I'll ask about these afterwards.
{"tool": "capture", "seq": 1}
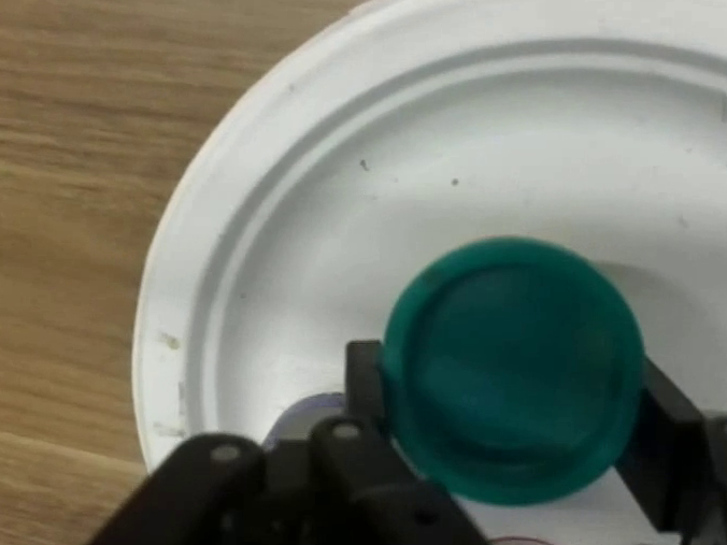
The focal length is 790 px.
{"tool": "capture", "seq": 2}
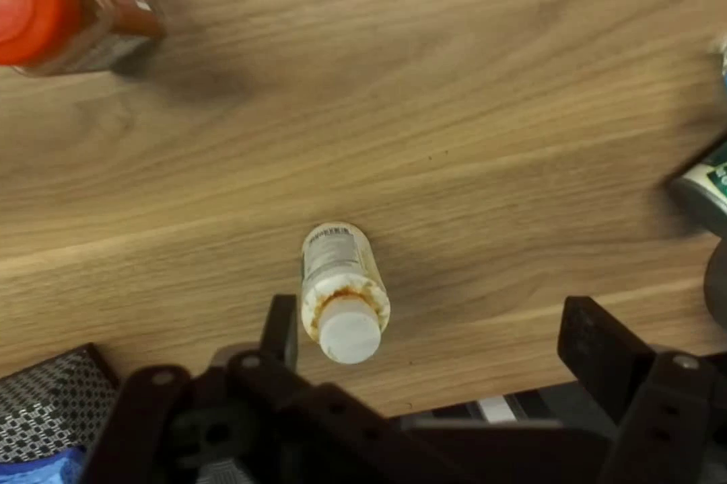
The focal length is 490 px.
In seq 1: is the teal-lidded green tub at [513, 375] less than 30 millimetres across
no
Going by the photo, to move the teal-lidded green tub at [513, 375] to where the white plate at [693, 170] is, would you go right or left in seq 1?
right
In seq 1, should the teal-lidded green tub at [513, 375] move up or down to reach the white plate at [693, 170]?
up
